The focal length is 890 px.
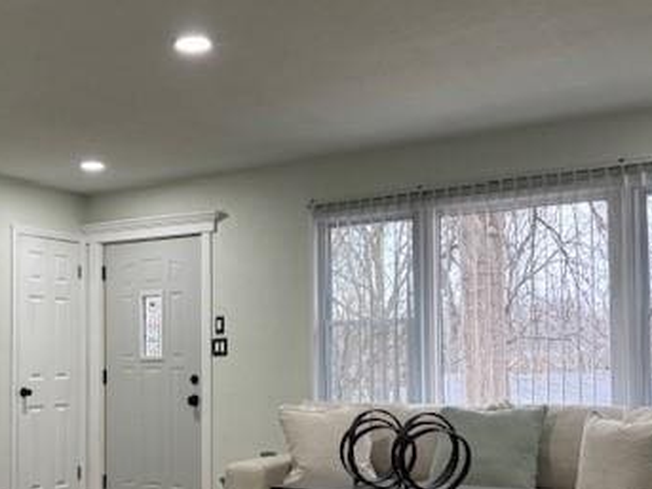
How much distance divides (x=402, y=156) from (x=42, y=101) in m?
2.28

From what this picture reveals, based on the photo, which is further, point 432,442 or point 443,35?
point 432,442

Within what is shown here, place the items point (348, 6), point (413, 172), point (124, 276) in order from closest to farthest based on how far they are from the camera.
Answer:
1. point (348, 6)
2. point (413, 172)
3. point (124, 276)

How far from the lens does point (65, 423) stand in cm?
653

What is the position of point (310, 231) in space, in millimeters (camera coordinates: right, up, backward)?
(-105, 84, -5966)

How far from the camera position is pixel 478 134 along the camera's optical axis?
551cm

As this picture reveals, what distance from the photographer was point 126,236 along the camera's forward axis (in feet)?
22.1

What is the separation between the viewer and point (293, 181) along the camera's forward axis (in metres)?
6.11

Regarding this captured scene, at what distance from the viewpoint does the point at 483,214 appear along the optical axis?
213 inches

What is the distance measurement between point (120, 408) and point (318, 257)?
6.73 ft

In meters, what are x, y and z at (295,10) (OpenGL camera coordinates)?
(-0.12, 0.89, -3.51)

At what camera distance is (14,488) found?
602 centimetres

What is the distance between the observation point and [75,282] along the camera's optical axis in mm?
6751

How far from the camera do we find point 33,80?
4.19 meters

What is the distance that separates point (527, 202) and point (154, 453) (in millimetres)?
3222

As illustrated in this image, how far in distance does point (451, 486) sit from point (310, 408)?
1498 millimetres

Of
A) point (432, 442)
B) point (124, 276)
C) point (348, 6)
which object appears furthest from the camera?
point (124, 276)

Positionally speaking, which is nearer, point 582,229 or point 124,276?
point 582,229

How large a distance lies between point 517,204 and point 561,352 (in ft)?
2.89

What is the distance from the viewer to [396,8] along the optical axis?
355cm

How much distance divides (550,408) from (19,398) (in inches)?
143

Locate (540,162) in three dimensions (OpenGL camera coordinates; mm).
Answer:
(1210, 455, -5330)

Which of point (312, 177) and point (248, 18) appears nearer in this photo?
point (248, 18)
